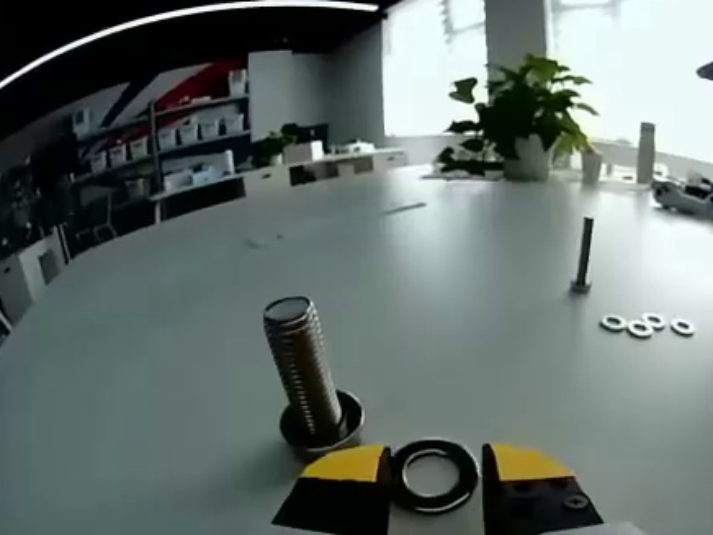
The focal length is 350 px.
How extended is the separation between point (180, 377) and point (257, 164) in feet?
11.40

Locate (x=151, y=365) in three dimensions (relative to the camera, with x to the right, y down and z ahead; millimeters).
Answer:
(-154, 65, 213)

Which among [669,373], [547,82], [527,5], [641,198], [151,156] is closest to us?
[669,373]

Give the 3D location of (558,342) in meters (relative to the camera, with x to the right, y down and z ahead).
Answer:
(0.118, 0.044, 0.176)

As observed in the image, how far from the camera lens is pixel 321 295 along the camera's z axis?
28.5 centimetres

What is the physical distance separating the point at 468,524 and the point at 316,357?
3.07 inches

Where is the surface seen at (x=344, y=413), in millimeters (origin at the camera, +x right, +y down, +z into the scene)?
(-7, 59, 132)

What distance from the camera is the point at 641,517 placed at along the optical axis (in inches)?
2.53

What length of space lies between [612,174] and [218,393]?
1.35 meters

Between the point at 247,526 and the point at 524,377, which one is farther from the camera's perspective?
the point at 524,377

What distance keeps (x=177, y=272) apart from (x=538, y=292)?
415mm

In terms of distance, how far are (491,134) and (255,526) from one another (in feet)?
2.80

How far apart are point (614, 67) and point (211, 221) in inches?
95.68

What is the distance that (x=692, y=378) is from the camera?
11.4 centimetres

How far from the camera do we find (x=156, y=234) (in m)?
0.71

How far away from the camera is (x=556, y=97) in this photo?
0.68m

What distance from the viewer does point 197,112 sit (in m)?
4.55

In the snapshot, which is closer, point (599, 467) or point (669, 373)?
point (599, 467)

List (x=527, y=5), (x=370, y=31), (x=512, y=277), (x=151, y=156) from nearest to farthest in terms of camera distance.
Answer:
1. (x=512, y=277)
2. (x=527, y=5)
3. (x=370, y=31)
4. (x=151, y=156)

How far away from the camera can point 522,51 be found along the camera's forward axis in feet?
6.57

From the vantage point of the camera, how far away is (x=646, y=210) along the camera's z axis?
1.597 ft

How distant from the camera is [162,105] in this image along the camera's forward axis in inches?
170.41

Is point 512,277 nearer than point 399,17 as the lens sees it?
Yes
